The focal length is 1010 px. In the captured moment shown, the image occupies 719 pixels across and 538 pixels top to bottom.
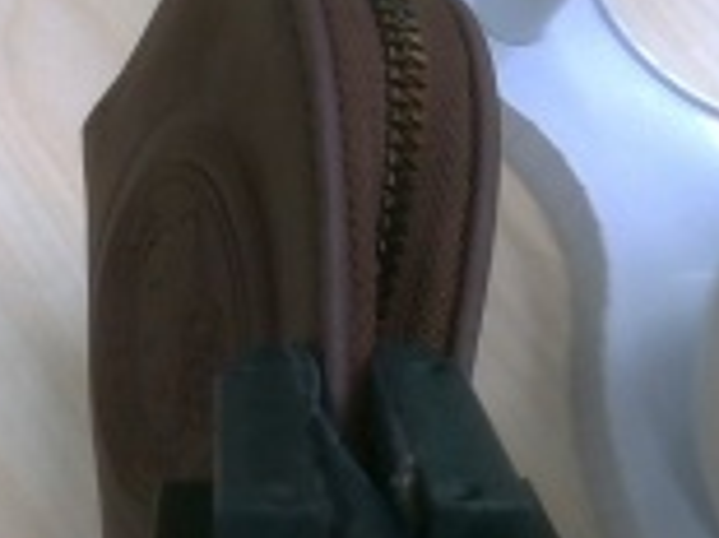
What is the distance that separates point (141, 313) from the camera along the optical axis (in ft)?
0.516

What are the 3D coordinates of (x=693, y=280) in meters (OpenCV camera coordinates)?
(0.082, 0.004, 0.264)

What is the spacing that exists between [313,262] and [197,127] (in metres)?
0.038

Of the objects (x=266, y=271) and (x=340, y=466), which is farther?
(x=266, y=271)

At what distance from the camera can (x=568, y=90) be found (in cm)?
27.5

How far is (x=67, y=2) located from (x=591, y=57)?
13.8 centimetres

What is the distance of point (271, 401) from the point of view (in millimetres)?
91

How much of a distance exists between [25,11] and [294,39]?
0.163 meters

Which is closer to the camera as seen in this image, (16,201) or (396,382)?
(396,382)

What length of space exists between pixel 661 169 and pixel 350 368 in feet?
0.632

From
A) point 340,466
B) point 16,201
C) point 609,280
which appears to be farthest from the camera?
point 609,280

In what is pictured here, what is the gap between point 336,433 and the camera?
0.096 meters

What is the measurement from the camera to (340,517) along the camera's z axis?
83mm

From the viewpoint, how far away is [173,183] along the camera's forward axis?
0.141 m

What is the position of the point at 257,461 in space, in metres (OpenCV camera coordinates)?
(-0.008, 0.016, 0.081)

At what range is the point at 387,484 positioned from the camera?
8.8cm

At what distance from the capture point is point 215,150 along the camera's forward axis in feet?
0.421

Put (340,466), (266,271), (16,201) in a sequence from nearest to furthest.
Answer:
(340,466) < (266,271) < (16,201)

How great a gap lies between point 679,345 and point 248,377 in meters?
0.183

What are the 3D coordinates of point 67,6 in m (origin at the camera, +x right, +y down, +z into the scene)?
(-0.074, -0.066, 0.253)

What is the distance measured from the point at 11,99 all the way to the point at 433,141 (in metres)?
0.153

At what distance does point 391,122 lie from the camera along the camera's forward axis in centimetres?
11.6

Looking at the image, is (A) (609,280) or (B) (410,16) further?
(A) (609,280)
